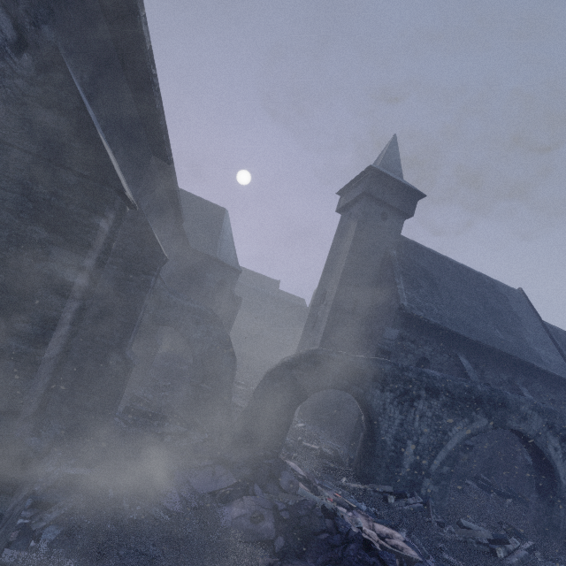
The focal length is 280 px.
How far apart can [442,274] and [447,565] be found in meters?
15.6

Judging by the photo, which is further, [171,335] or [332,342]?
[171,335]

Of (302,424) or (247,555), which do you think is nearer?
(247,555)

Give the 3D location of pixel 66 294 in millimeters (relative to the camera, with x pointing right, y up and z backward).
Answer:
(-2276, -126, -2979)

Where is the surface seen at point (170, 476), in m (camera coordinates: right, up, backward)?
(-2.58, -4.41, -6.46)

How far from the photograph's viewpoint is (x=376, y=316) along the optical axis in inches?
632

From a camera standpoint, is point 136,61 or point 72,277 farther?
point 136,61

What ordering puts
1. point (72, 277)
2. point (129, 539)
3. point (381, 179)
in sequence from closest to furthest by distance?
point (72, 277), point (129, 539), point (381, 179)

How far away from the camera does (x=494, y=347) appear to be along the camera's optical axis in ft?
50.4

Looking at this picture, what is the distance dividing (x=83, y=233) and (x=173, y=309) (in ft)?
23.5

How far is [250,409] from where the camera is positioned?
29.2 feet

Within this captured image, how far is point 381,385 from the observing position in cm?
972

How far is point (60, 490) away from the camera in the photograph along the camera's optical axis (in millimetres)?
4945

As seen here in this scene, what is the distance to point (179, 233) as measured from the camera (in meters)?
15.7

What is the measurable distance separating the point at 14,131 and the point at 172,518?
20.3ft

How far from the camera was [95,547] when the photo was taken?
13.3ft

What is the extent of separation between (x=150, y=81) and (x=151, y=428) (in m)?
8.29

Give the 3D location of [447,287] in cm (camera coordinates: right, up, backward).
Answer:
(1038, -31, -1791)

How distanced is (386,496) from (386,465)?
0.93 meters

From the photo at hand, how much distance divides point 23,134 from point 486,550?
12936 millimetres

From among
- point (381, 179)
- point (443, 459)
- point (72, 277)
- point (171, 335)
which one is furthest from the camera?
point (171, 335)

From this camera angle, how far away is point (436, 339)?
49.3 ft

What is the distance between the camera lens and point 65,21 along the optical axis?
10.4 feet
